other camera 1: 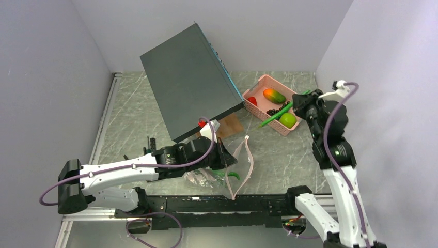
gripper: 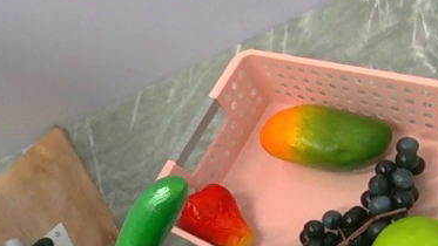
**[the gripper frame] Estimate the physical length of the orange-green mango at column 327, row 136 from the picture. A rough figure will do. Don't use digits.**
twelve centimetres

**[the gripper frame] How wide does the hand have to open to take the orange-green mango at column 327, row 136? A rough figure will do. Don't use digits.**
six centimetres

